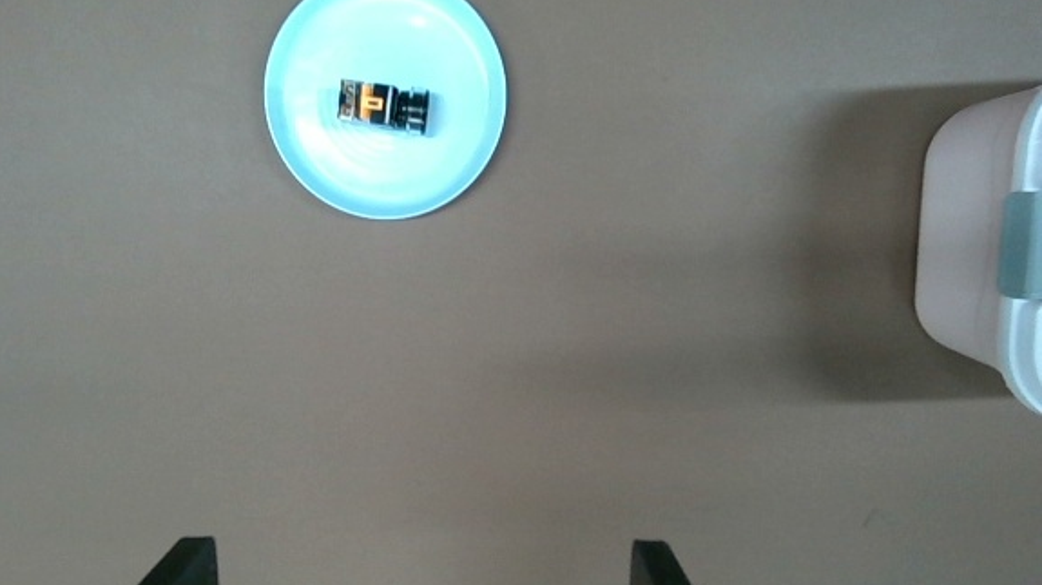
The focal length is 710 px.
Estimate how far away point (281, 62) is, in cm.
53.5
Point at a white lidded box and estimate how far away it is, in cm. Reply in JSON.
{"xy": [970, 234], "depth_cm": 49.0}
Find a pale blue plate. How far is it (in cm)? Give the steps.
Pixel: (426, 180)
Edges: (265, 94), (506, 94)
Apparent size = 506 - 265 = 241 px
Actual size ≈ 18.5 cm
Distance from the camera = focal length × actual size / apparent size = 710 × 18.5 / 241 = 54.5 cm
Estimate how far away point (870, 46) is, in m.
0.545
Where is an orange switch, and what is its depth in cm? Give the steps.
Pixel: (388, 107)
Edges: (340, 97), (429, 114)
Apparent size = √((429 - 340)² + (114 - 97)²) = 91 px
Actual size ≈ 6.7 cm
Distance from the camera = focal length × actual size / apparent size = 710 × 6.7 / 91 = 52.3 cm
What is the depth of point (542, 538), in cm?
61.6
